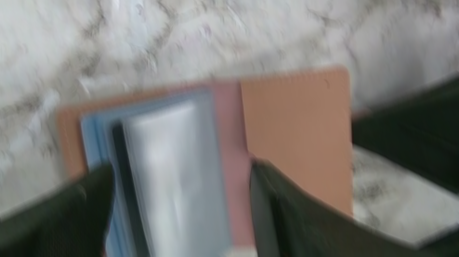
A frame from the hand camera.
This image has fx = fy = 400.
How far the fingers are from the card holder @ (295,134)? 95 mm
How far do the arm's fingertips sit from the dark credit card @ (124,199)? 54 mm
